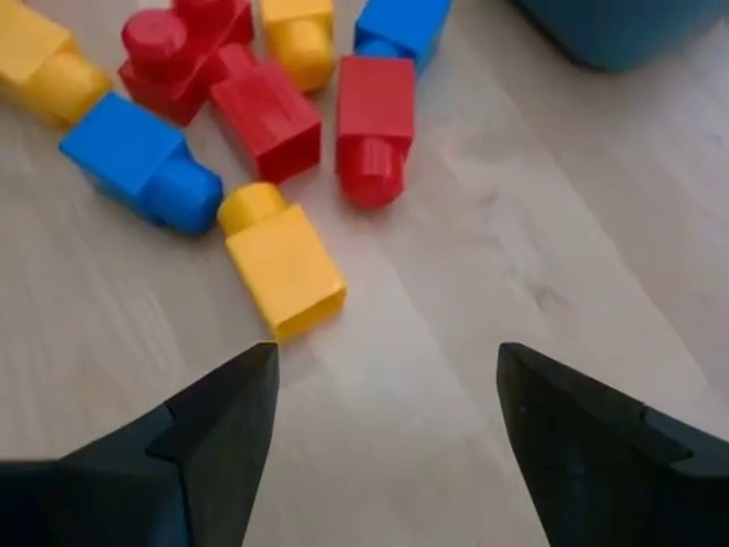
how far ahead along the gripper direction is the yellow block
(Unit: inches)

about 2.8 inches

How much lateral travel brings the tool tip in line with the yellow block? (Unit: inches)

left: 1.3 inches

